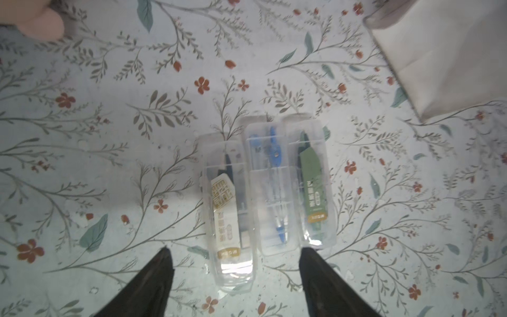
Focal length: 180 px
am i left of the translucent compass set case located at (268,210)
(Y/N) Y
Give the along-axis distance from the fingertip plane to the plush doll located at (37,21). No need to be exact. 12 centimeters
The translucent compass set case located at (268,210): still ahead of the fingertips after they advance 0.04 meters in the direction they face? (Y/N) Y
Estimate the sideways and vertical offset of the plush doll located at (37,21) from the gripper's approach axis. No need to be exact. Left 17 centimeters, up 12 centimeters
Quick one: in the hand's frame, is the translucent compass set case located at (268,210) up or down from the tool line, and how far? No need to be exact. Down 4 centimeters
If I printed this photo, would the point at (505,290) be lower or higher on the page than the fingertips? Lower
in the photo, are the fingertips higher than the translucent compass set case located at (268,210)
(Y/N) N
